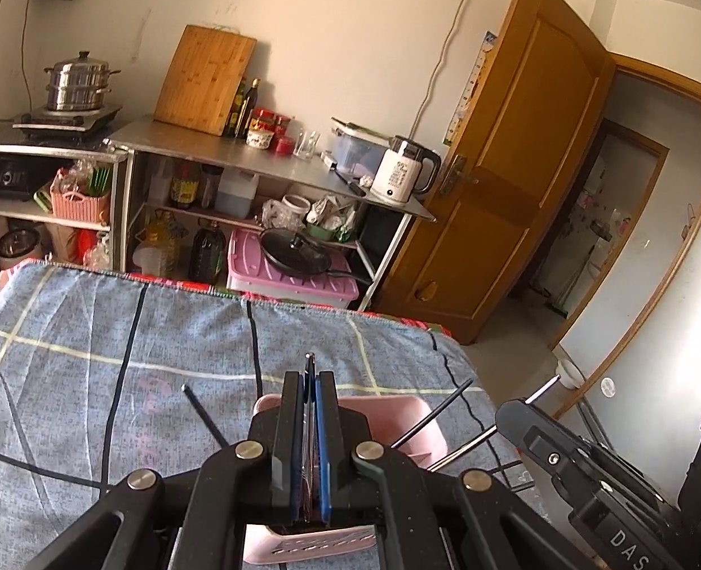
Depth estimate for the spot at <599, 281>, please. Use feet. 7.5
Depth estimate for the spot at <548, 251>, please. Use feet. 10.0
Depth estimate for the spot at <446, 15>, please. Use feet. 4.0
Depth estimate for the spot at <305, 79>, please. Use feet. 4.2
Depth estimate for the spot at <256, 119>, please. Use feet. 4.2
